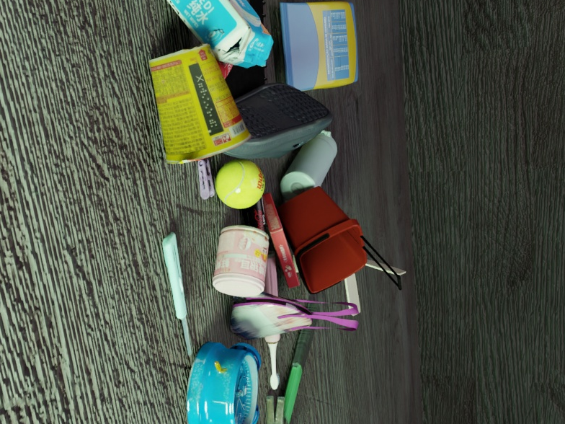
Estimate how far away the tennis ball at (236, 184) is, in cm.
86.7
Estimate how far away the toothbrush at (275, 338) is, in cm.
103.7
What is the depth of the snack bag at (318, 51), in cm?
119.7
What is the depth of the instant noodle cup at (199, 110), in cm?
71.8
